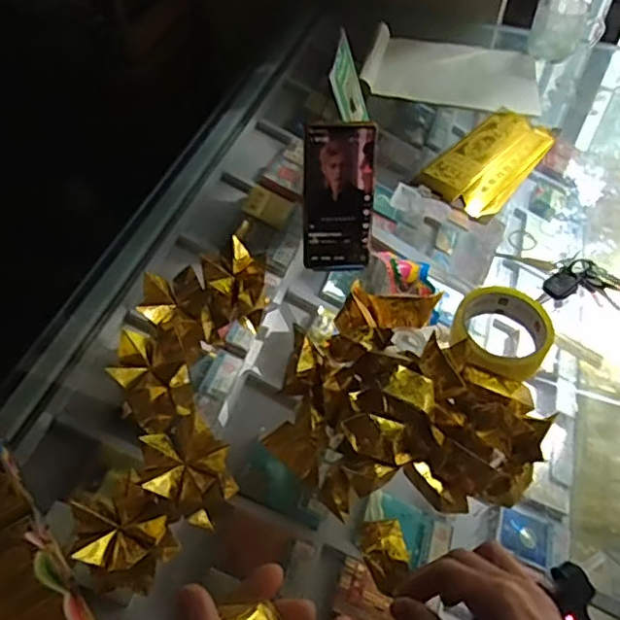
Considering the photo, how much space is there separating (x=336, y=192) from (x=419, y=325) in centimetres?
16.3

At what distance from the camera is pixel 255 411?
26.05 inches

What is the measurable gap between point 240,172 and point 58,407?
1.339 feet

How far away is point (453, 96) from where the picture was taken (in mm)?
888

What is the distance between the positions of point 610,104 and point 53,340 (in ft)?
3.414

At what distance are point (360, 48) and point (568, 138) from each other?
1.515 ft

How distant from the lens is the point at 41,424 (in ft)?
1.866

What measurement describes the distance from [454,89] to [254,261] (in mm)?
488

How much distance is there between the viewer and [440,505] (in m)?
0.501

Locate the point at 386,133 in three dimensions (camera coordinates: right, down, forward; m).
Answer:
(0.122, -0.283, 0.965)

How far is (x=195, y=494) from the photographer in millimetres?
458

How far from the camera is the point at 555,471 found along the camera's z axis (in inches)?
28.04

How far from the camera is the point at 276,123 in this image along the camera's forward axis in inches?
35.76

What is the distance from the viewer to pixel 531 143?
850 millimetres

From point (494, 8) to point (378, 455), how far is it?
90.2 centimetres

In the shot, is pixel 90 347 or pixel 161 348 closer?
pixel 161 348

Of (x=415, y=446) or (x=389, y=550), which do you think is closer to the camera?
(x=389, y=550)

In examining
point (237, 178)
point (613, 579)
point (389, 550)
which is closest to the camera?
point (389, 550)

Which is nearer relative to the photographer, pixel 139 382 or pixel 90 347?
pixel 139 382

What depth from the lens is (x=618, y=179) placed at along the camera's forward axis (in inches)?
45.81

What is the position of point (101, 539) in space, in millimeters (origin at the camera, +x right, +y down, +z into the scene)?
(-146, 161, 421)

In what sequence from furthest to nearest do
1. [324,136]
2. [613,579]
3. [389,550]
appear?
1. [613,579]
2. [324,136]
3. [389,550]

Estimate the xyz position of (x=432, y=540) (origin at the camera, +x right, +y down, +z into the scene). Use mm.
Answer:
(128, 241, 627)
